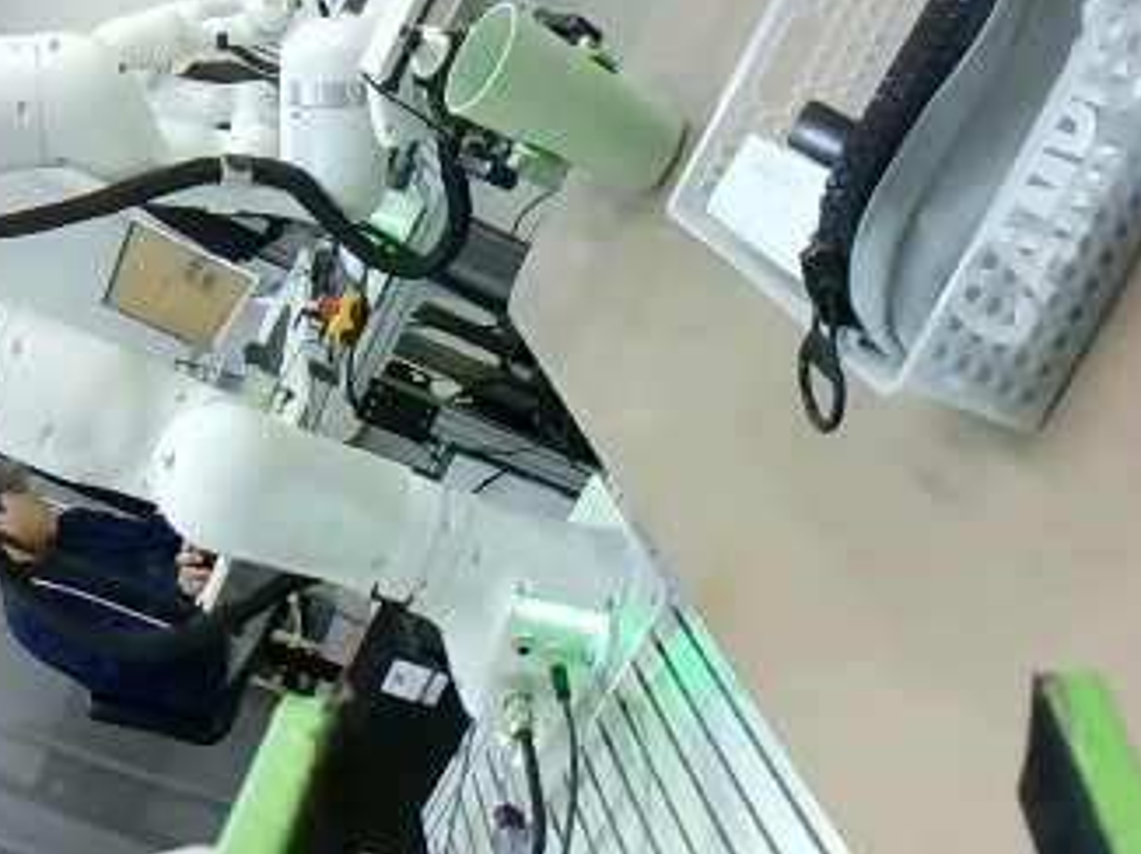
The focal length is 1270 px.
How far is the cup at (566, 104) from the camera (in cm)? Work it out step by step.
Real size ≈ 7.7 cm
Endpoints: (546, 151), (589, 55)
Size in pixels = √((589 - 546)² + (151 - 55)²) = 105 px
Depth = focal length × real size / size in pixels = 1270 × 7.7 / 105 = 93.1 cm
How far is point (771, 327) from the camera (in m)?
0.697
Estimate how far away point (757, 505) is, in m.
0.635
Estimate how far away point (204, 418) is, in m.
0.872
